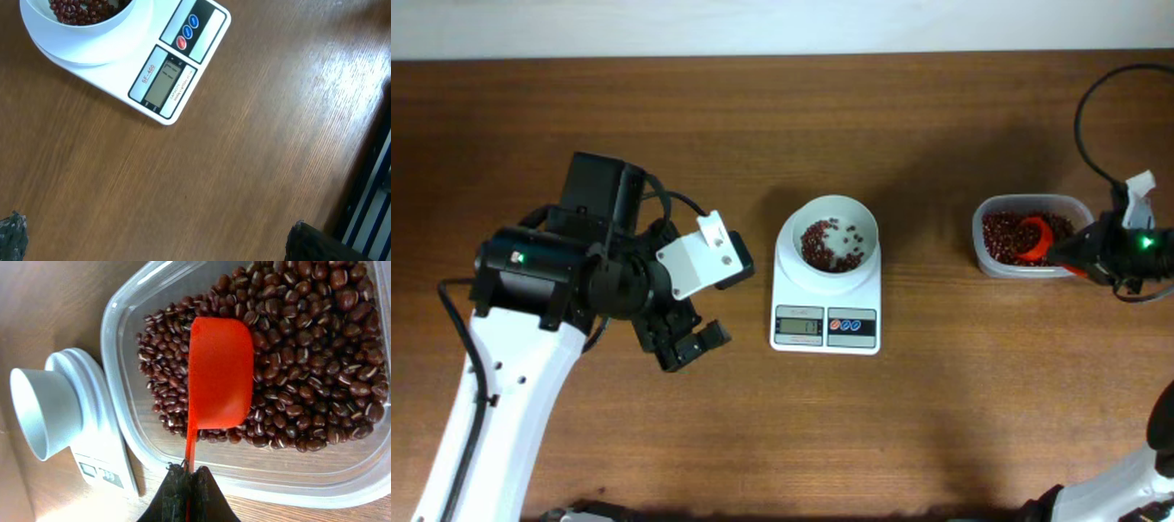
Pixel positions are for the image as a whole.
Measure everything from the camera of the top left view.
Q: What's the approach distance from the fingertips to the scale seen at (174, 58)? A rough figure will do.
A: 25cm or so.
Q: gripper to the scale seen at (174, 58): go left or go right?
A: Right, I think.
